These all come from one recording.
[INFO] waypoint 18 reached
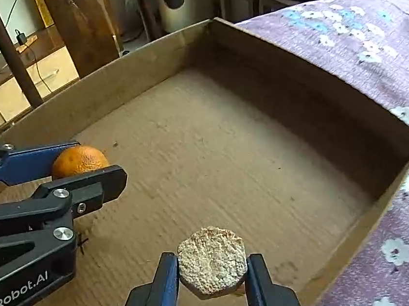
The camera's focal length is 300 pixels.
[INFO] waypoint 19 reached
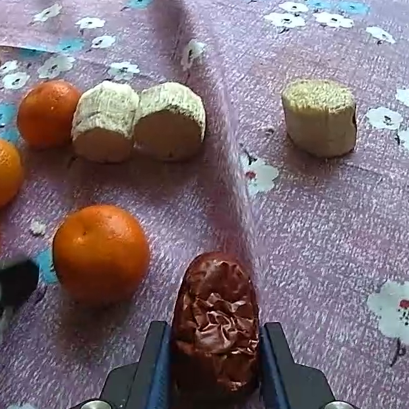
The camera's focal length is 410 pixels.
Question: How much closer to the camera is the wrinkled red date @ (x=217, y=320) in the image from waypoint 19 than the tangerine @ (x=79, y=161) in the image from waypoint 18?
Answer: 3.4 centimetres

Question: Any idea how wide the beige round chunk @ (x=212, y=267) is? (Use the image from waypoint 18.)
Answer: roughly 2.7 centimetres

